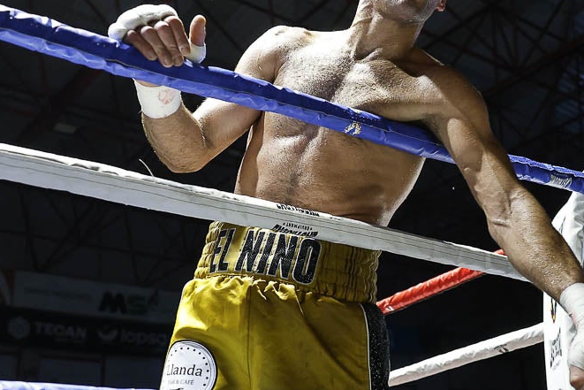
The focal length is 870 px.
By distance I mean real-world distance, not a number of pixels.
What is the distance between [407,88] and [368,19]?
0.24 metres

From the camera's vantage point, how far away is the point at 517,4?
9333 millimetres

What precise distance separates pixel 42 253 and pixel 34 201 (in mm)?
823

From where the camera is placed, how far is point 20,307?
11919 millimetres

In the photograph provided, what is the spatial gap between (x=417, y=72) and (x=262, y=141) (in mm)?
334

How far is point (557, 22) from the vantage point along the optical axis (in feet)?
31.3

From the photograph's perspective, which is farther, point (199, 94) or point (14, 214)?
point (14, 214)

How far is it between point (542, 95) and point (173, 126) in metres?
9.92

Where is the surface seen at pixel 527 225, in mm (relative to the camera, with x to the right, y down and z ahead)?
(372, 48, 1344)

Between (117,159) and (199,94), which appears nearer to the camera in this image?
(199,94)

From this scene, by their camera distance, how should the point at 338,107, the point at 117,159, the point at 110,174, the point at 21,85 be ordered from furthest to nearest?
the point at 117,159
the point at 21,85
the point at 338,107
the point at 110,174

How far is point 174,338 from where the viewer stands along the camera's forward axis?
1.50 meters

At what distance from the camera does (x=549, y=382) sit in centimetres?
161

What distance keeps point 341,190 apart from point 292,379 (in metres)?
0.37

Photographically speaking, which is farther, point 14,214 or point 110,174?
point 14,214

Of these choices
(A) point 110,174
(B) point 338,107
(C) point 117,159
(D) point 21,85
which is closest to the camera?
(A) point 110,174

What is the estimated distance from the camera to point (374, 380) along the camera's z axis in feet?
5.02

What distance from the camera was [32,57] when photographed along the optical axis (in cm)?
1007

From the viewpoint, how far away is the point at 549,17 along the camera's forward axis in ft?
29.7

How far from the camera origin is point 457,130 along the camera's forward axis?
154 cm

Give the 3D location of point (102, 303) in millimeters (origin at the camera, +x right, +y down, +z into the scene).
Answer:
(-2626, 1523, 12571)

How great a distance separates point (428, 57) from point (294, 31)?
0.99ft

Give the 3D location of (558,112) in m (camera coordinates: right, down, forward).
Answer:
(3.58, -1.11, 11.34)
